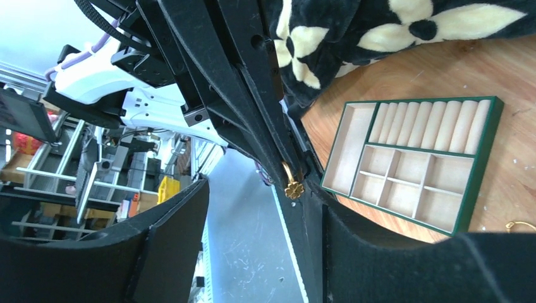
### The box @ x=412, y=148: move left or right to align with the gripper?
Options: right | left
left

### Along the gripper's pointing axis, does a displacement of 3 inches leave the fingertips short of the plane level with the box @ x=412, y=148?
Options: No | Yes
Yes

